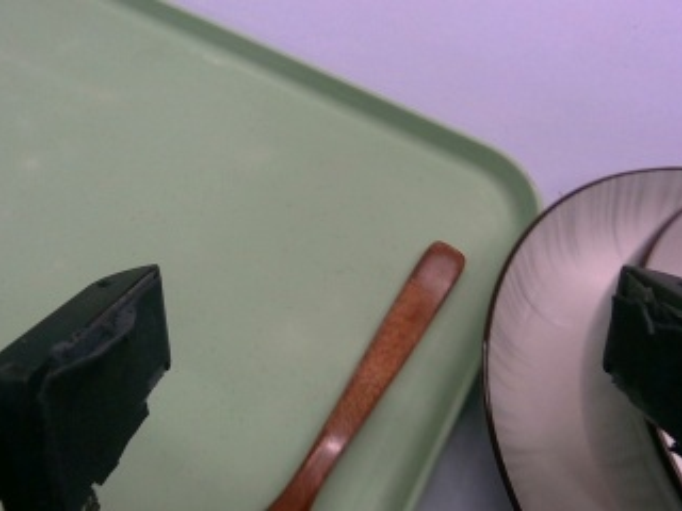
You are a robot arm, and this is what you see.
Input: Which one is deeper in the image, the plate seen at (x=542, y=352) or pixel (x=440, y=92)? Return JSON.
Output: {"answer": "pixel (x=440, y=92)"}
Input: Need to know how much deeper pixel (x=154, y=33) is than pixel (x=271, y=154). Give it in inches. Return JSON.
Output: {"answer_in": 1.5}
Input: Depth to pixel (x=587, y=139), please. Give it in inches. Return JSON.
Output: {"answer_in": 8.8}
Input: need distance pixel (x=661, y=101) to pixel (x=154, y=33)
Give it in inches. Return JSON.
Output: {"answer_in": 10.7}
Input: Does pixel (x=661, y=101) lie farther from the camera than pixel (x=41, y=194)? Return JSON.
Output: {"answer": true}
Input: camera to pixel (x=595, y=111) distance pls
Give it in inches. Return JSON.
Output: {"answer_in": 9.2}
